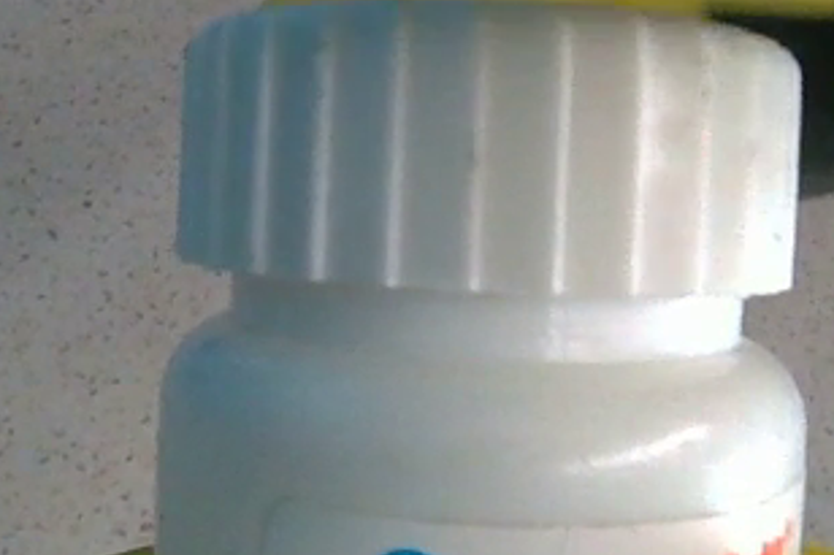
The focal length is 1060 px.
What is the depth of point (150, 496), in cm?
33.6
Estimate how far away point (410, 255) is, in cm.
5.3
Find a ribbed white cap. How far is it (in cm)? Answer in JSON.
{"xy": [480, 144], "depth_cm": 5.2}
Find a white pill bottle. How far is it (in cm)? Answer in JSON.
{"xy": [467, 510], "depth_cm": 5.1}
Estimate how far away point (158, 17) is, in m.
0.501
